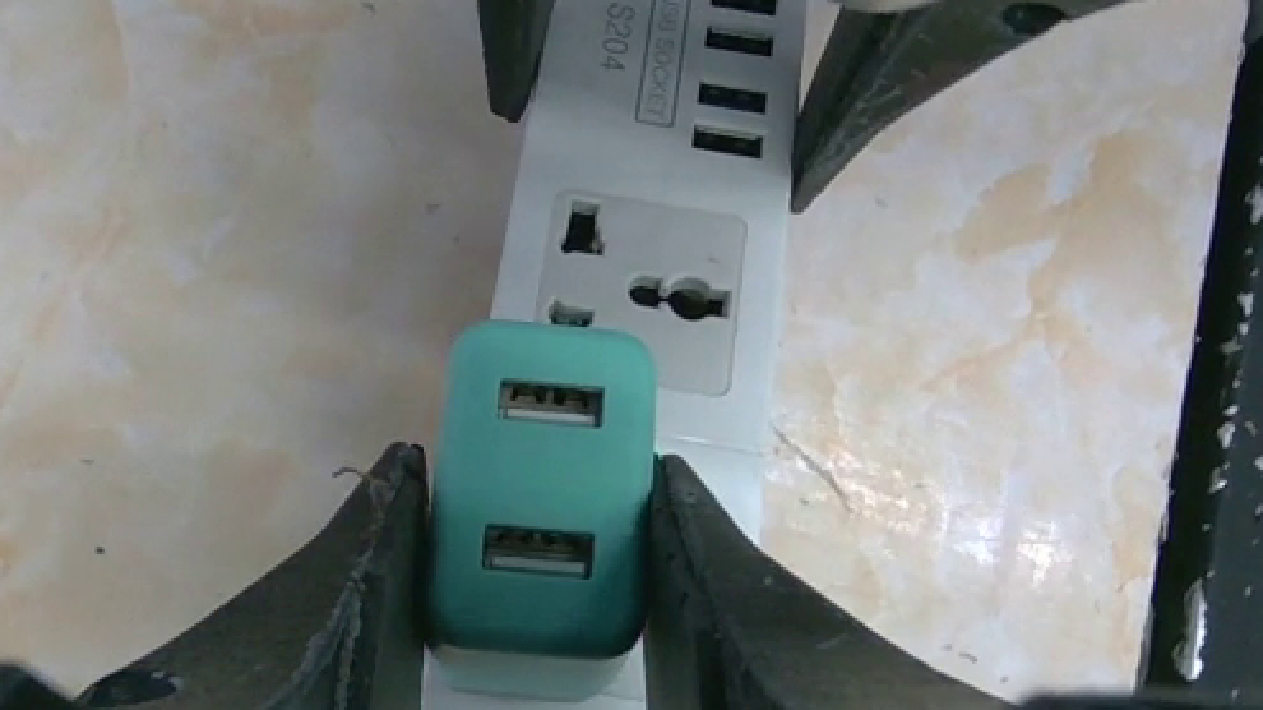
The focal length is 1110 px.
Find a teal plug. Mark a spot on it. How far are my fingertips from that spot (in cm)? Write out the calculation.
Where the fingertips would meet: at (538, 481), depth ≈ 14.9 cm
Teal plug: at (547, 440), depth ≈ 12.9 cm
Forward = object depth - fingertip depth = 12.9 - 14.9 = -2.0 cm
Right of the fingertips ≈ 0.1 cm
Down from the fingertips ≈ -0.7 cm
Straight-line distance = √(forward² + right² + down²) = √((-2.0)² + 0.1² + (-0.7)²) = 2.1 cm
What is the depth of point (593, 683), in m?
0.136
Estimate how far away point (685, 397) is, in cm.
18.3
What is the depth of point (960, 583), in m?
0.206
